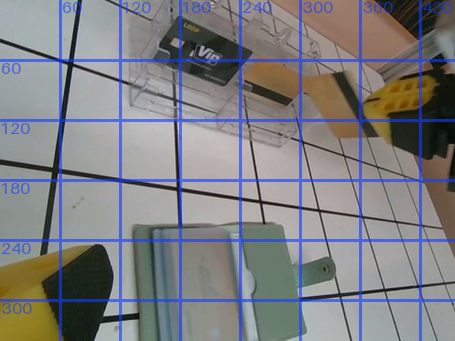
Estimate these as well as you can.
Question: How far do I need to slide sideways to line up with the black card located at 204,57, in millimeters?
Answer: left 78 mm

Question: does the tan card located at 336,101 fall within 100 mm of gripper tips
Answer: no

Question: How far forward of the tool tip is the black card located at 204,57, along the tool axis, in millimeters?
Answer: approx. 286 mm

